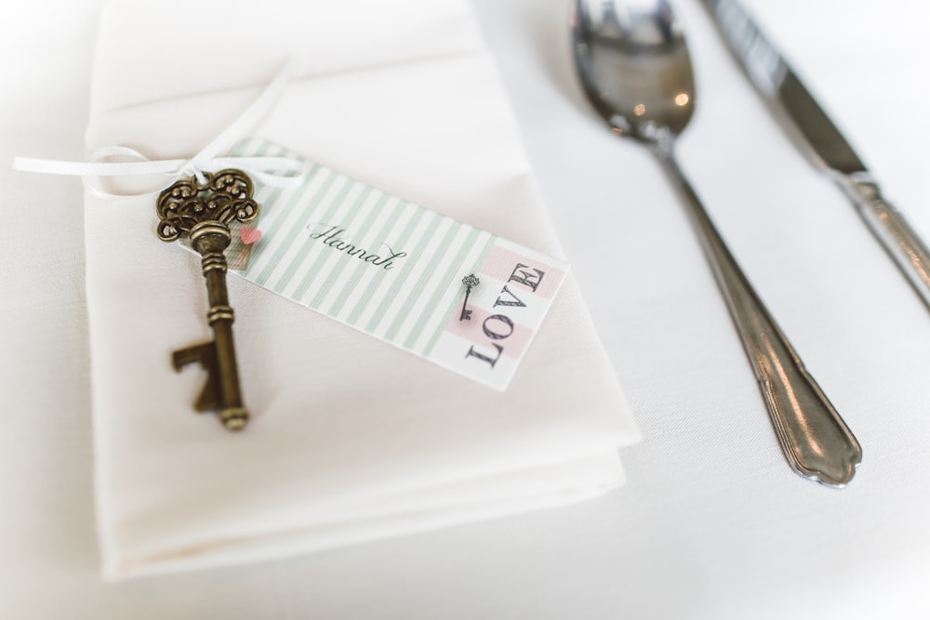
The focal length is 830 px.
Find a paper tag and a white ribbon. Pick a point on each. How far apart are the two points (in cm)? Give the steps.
Paper tag: pixel (401, 270), depth ≈ 20.6 cm
White ribbon: pixel (186, 166), depth ≈ 21.5 cm
Offset across the image ≈ 6.2 cm
Depth offset = 21.5 - 20.6 = 0.9 cm
Distance = sqrt(offset across the image^2 + depth offset^2) = sqrt(6.2^2 + 0.9^2) = 6.3 cm
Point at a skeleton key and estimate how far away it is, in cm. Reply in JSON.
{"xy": [211, 240], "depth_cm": 20.2}
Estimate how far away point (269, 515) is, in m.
0.18
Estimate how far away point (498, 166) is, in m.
0.23
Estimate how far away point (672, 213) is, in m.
0.25
